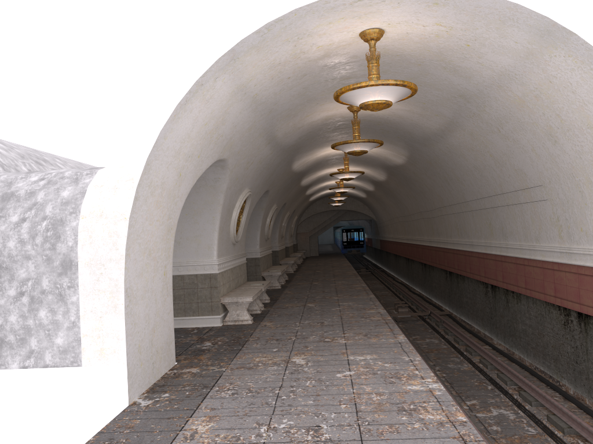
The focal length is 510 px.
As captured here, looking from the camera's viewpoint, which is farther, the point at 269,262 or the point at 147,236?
the point at 269,262

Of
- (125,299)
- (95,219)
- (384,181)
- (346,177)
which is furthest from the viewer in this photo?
(384,181)

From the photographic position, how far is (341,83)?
8198mm

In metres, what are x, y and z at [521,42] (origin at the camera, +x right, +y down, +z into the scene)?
(2.46, -1.96, 5.61)

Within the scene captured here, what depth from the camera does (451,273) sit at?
15.2m

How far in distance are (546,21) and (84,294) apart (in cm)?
630

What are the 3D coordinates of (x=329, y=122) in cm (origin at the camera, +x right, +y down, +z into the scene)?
(69, -212, 1088)

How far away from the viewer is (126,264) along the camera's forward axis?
204 inches

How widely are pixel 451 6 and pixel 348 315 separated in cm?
605

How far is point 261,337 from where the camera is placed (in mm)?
8143

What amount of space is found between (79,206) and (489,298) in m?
9.01

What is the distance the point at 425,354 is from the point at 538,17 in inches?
310

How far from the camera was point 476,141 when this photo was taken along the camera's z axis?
30.5 feet

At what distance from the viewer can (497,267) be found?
10826 mm

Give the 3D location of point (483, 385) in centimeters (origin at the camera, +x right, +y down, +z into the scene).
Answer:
(320, 281, 881)

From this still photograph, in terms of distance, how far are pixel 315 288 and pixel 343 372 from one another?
919 cm

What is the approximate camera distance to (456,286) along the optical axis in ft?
48.7

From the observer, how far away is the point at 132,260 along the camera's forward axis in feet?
17.6

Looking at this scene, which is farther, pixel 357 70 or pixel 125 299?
pixel 357 70

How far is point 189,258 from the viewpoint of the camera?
9.51m

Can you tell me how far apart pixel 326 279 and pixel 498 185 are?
8.84 meters

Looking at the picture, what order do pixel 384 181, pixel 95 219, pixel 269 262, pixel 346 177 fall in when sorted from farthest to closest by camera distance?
pixel 384 181, pixel 269 262, pixel 346 177, pixel 95 219

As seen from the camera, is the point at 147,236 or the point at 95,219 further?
the point at 95,219
